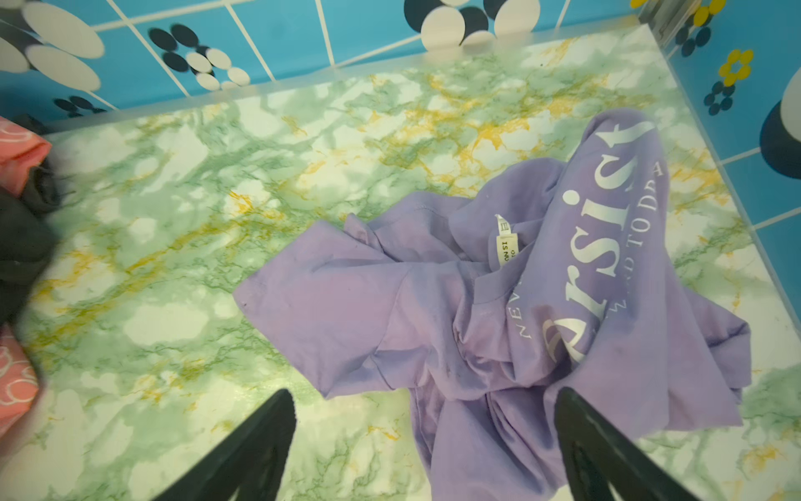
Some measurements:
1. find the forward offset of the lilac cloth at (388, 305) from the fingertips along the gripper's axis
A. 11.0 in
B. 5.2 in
B
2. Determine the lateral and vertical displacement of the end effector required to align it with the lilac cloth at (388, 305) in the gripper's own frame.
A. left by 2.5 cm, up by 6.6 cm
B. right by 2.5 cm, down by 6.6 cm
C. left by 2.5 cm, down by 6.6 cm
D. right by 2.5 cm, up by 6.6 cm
C
